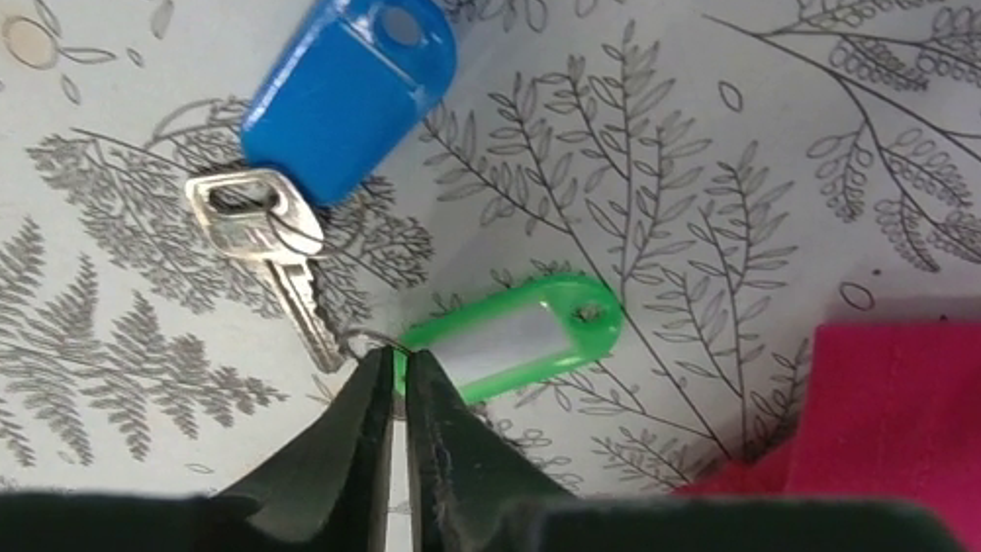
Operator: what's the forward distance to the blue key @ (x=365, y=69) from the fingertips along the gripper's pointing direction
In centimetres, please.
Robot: 1.4
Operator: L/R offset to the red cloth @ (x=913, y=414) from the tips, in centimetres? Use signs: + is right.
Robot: 8.3
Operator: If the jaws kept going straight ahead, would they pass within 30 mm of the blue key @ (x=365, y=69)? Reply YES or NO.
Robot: NO
